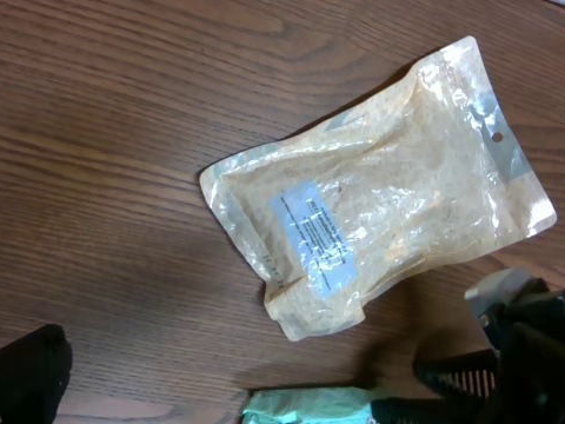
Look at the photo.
What is the distance between the camera and point column 81, row 197?
Options: 7 cm | 24 cm | 16 cm | 10 cm
Answer: 24 cm
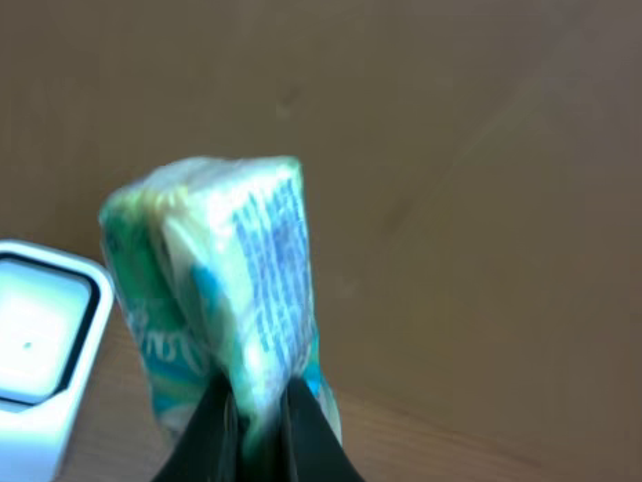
What is the distance between the camera and point column 543, row 160?
Options: 26 cm | 13 cm
Answer: 26 cm
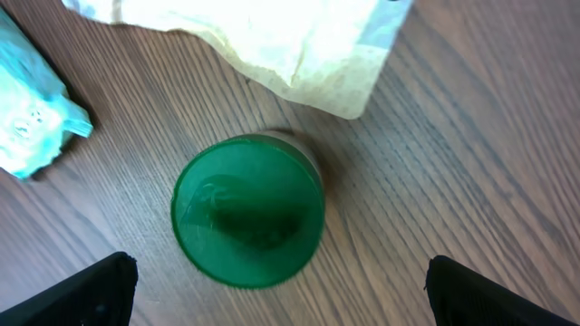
What is the distance between the camera and point column 517, row 20?
Options: 18 cm | 3 cm | 9 cm | 5 cm
Answer: 18 cm
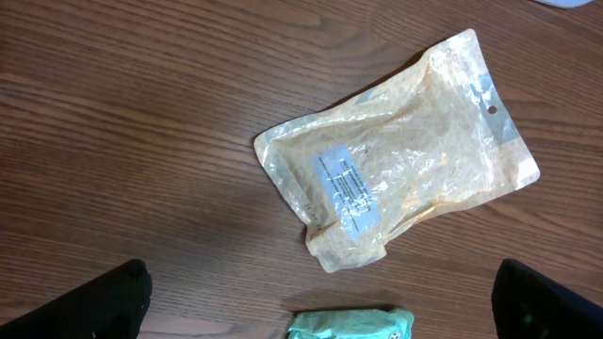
What is the distance between the camera and point column 135, row 193?
Options: 51 cm | 104 cm | 12 cm | 25 cm
Answer: 25 cm
